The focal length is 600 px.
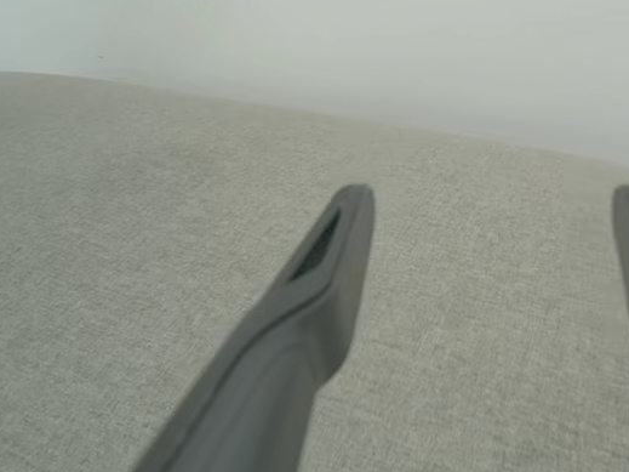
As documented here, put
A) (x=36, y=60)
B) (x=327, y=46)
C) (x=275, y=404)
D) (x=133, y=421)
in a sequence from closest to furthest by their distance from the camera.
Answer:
(x=275, y=404)
(x=133, y=421)
(x=327, y=46)
(x=36, y=60)

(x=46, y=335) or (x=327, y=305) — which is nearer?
(x=327, y=305)

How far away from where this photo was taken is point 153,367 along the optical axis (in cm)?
29.1

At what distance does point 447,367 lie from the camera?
256mm

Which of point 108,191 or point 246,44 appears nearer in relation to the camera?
point 108,191

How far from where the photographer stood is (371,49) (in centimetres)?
60.9

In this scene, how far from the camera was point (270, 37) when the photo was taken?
67.1 centimetres

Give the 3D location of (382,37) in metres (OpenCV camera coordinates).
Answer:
(0.065, -0.203, 0.594)

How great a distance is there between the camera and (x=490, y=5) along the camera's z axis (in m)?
0.512

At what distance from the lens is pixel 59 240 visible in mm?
376

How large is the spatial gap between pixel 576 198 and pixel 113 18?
0.648m

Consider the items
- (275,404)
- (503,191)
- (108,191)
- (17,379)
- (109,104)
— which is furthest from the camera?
(109,104)

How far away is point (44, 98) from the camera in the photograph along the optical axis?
1.906 feet

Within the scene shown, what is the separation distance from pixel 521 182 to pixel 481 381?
160 mm

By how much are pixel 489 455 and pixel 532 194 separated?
6.96 inches

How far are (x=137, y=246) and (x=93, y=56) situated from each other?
574mm

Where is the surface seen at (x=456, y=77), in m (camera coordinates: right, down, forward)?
(0.138, -0.160, 0.574)

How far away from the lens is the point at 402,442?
23.5cm

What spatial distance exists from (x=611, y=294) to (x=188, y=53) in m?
0.619

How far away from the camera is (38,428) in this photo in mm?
278

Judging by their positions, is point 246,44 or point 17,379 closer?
point 17,379

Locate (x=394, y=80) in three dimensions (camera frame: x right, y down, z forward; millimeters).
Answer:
(80, -164, 616)

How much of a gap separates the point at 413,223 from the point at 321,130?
0.513 ft
